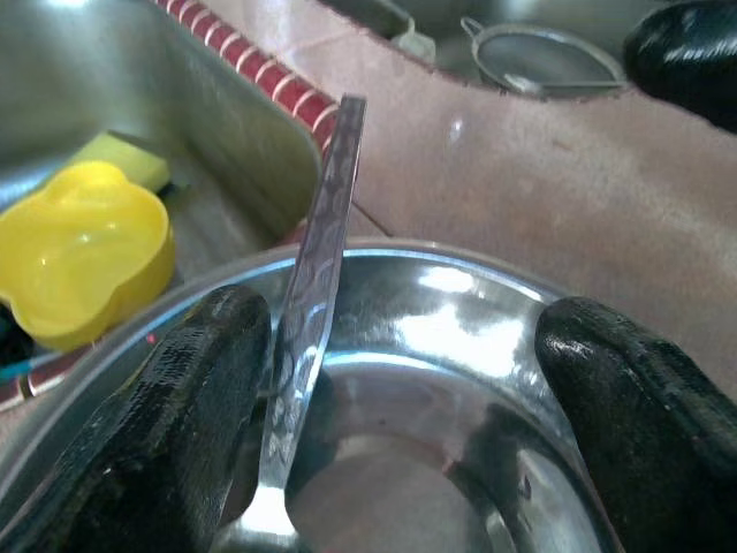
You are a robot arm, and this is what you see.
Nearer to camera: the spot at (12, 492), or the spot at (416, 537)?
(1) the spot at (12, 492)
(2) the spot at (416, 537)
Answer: (1) the spot at (12, 492)
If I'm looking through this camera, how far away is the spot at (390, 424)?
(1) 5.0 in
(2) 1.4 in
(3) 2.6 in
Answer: (1) 5.0 in
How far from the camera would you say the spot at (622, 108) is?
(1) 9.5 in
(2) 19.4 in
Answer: (1) 9.5 in
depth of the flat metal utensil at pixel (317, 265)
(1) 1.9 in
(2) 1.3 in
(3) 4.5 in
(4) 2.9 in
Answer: (3) 4.5 in
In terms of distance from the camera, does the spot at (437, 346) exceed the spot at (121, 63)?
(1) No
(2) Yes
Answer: (1) No
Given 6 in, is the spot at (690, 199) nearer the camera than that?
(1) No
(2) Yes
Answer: (1) No
